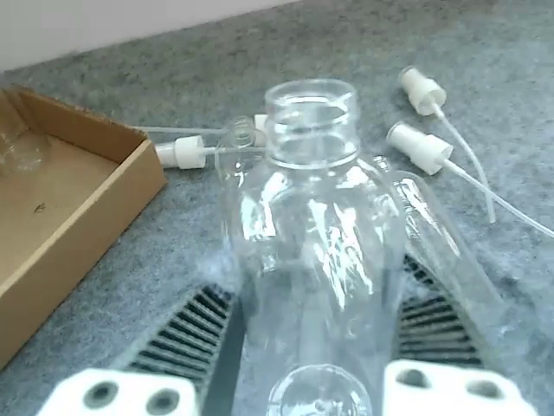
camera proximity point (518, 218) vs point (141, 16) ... point (518, 218)
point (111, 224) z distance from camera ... 23.7 cm
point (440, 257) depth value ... 23.0 cm
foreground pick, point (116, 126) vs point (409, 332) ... point (409, 332)
